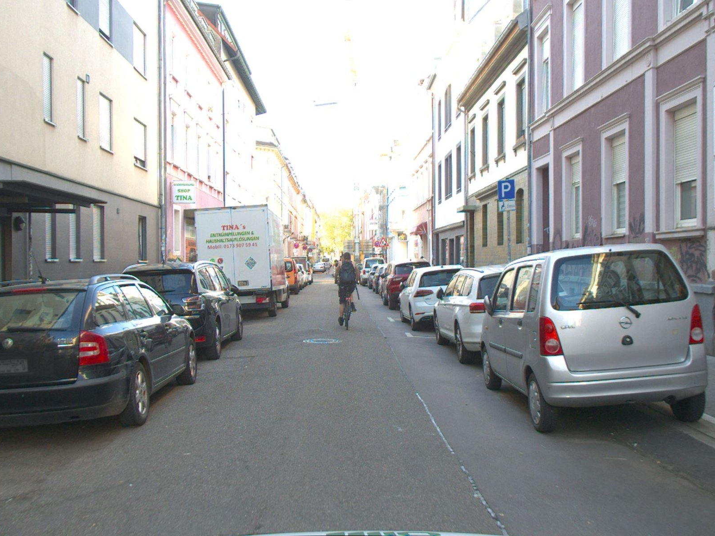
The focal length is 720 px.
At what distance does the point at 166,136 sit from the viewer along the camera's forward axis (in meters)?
25.8

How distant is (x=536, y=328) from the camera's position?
22.8 ft

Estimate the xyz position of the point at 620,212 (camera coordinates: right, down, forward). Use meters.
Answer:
(5.53, -1.10, 15.23)

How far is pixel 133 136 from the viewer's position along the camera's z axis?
22.0 metres

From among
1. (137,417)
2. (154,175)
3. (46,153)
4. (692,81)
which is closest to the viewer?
(137,417)

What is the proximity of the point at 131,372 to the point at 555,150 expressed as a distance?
14446 mm

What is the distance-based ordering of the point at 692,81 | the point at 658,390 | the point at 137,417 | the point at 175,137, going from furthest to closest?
the point at 175,137 → the point at 692,81 → the point at 137,417 → the point at 658,390

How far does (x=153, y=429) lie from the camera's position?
22.2 ft

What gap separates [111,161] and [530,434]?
16.2 metres

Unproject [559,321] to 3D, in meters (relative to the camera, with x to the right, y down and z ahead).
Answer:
(1.82, 0.46, 6.54)

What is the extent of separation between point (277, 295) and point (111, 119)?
27.4ft

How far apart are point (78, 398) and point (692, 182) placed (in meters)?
10.7

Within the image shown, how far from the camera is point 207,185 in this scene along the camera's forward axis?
1346 inches

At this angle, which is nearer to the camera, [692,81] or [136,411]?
[136,411]

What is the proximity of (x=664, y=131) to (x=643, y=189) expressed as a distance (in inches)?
45.8

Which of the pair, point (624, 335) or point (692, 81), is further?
point (692, 81)

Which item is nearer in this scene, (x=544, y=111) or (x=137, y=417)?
(x=137, y=417)

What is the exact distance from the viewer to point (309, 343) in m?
13.4

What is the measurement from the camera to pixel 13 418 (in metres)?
6.10

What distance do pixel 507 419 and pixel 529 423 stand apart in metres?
0.23

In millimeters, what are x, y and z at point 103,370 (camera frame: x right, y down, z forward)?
(-2243, 859, 6329)

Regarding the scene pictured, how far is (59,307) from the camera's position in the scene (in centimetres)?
662

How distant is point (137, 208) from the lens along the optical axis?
22.3m
